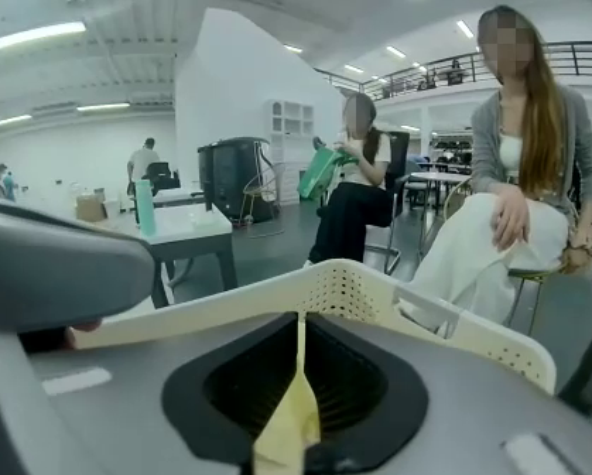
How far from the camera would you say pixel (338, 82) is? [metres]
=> about 5.397 metres
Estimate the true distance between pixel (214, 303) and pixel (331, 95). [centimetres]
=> about 494.1 centimetres
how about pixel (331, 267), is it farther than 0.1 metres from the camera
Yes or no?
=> yes
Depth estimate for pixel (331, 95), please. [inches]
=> about 155.5 inches
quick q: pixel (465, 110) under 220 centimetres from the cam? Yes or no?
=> no
